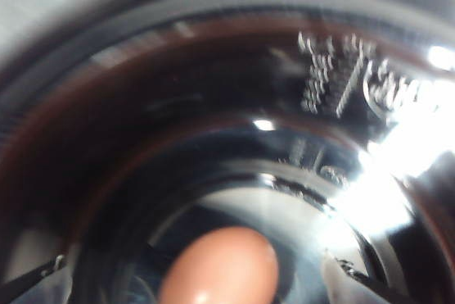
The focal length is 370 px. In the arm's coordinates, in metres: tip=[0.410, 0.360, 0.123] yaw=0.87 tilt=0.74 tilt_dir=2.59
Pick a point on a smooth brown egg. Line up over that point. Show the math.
Smooth brown egg: pixel (218, 288)
Spot straight below the gripper: (202, 271)
Offset right in the image ≈ 0.006 m
Offset up in the image ≈ -0.007 m
Image right, in the arm's axes = (cos(yaw), sin(yaw)) = (cos(0.87), sin(0.87)) = (0.645, 0.764)
Image up, in the arm's axes = (-sin(yaw), cos(yaw)) = (-0.764, 0.645)
Move = offset right × image right + offset up × image up = 0.006 × (0.645, 0.764) + (-0.007) × (-0.764, 0.645) = (0.009, 0.000) m
Goal = tip + move = (0.410, 0.360) + (0.009, 0.000) = (0.419, 0.360) m
Length of the move = √(0.009² + 0.000²) = 0.009 m
Lined up before the move (within 0.02 m)? 0.009 < 0.02, so yes
